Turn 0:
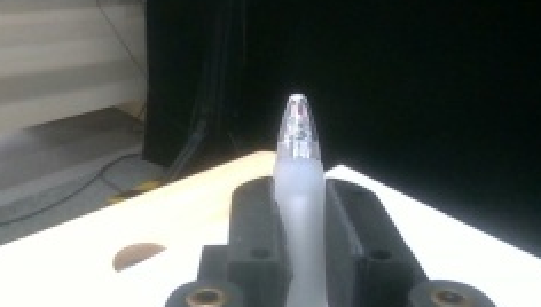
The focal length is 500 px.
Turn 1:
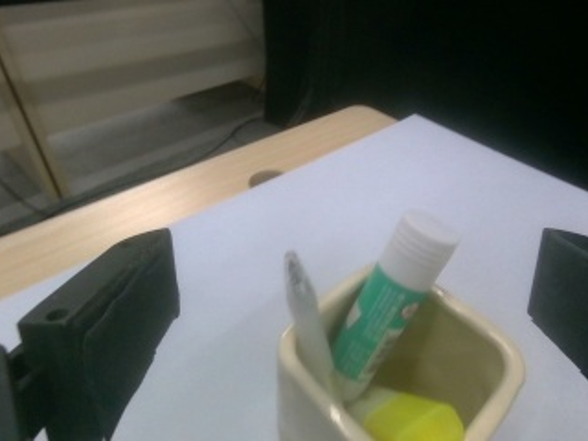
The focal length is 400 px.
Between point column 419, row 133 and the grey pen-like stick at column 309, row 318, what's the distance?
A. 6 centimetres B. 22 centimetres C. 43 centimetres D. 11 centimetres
C
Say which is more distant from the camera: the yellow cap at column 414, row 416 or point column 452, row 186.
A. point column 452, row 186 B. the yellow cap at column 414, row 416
A
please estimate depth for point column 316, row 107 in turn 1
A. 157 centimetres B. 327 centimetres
A
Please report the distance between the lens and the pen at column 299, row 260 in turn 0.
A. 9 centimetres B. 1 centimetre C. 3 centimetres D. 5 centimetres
A
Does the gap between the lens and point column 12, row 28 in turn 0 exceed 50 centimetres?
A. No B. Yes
B
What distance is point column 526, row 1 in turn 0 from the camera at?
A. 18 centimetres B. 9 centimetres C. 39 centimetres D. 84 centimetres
D
